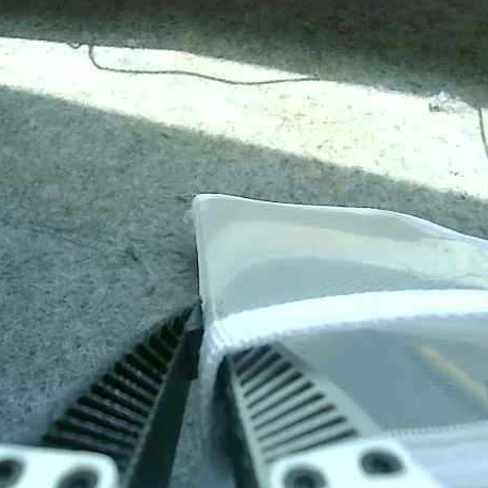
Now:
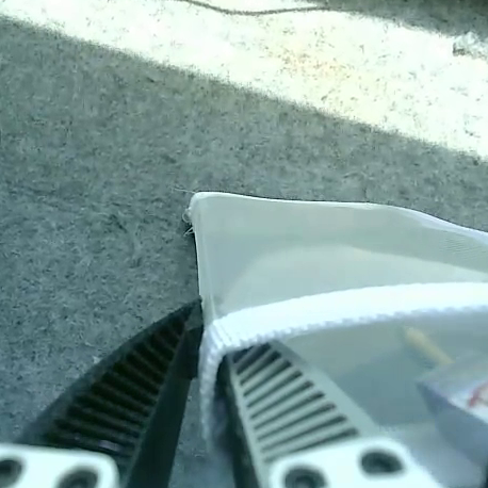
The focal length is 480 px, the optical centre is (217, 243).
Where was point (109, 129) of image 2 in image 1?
[127, 175]
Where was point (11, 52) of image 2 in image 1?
[43, 116]
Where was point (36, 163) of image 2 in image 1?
[59, 205]
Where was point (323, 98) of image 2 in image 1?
[319, 147]
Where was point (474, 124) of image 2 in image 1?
[457, 165]
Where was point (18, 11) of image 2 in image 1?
[52, 85]
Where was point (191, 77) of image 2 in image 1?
[200, 132]
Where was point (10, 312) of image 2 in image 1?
[23, 342]
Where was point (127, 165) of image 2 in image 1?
[142, 205]
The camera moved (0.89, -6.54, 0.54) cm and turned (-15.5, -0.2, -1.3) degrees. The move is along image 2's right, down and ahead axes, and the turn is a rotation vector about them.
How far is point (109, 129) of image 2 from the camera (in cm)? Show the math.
Same point in image 1: (127, 175)
Lens distortion: small
With the camera's turn undone = (127, 175) rotated by (15.5, 0.2, 1.3) degrees = (125, 32)
Shift in y = 32 - 129 = -97 px
Pixels from centre = 32 - 243 = -211 px
Depth = (focal length * move down - pixels from centre * move ahead) / shift = (480 * (-6.54) - (-211) * 0.54) / (-97) = (-3139.2 - (-113.94)) / (-97) = -3025.26 / (-97) = 31.2 cm
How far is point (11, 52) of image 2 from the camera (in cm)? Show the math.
Same point in image 1: (43, 116)
Lens distortion: small
With the camera's turn undone = (43, 116) rotated by (15.5, 0.2, 1.3) degrees = (29, -42)
Shift in y = -42 - 52 = -94 px
Pixels from centre = -42 - 243 = -285 px
Depth = (focal length * move down - pixels from centre * move ahead) / shift = (480 * (-6.54) - (-285) * 0.54) / (-94) = (-3139.2 - (-153.9)) / (-94) = -2985.3 / (-94) = 31.8 cm
